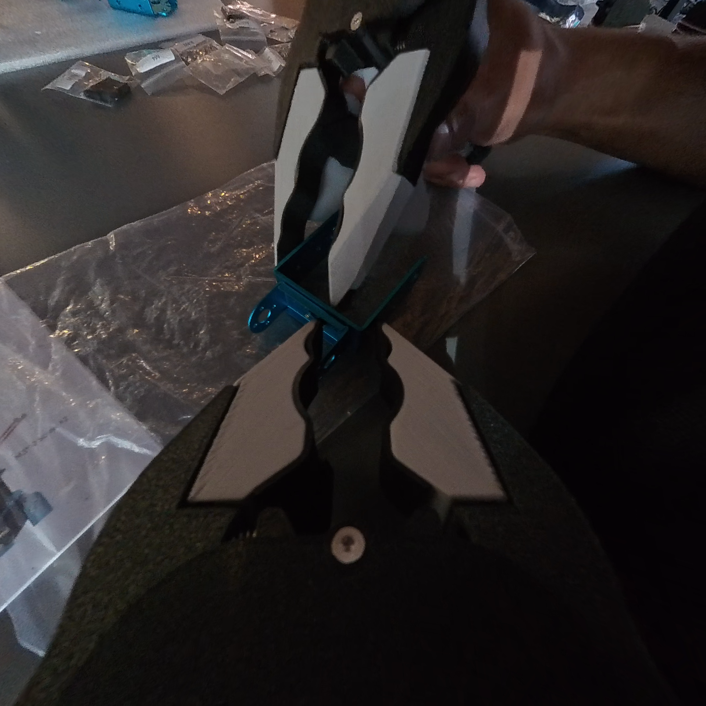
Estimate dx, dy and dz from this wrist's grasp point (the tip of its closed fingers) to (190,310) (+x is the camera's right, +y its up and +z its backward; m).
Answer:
(-0.090, 0.009, -0.011)

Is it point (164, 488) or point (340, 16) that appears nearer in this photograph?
point (164, 488)

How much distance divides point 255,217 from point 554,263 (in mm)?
201

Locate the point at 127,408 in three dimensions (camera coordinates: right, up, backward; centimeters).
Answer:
(-10.7, -2.6, -14.0)

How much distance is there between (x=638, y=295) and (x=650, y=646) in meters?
0.136

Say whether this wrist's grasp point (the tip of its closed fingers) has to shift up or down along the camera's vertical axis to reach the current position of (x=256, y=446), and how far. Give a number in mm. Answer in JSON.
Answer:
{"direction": "down", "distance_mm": 38}

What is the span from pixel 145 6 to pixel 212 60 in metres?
0.097

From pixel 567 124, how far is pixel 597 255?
8.9 centimetres

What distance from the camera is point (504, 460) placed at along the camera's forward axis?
0.071 metres

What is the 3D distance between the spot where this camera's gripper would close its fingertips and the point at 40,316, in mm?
164

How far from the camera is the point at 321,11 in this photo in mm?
129

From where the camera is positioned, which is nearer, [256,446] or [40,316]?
[256,446]

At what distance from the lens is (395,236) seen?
0.197 m

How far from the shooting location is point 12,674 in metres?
0.101

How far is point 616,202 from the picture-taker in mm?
227

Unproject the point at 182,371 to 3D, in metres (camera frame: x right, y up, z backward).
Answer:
(-0.086, -0.009, -0.149)

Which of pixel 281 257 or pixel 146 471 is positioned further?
pixel 281 257

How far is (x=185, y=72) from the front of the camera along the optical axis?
0.250 metres

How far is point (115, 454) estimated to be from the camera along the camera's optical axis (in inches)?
5.19

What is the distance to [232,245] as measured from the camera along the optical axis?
184mm

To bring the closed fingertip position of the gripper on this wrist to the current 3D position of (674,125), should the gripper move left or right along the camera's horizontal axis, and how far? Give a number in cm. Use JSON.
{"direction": "right", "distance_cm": 21.8}

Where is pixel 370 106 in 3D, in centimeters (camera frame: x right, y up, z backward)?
(0.7, 10.0, -12.0)

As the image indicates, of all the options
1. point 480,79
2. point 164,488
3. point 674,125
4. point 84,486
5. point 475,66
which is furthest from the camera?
point 674,125

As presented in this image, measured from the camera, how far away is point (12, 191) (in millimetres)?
189

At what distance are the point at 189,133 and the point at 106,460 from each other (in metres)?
0.233

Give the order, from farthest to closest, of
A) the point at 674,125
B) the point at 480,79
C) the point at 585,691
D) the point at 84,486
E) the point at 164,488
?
the point at 674,125, the point at 480,79, the point at 84,486, the point at 164,488, the point at 585,691

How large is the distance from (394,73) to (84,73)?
287 millimetres
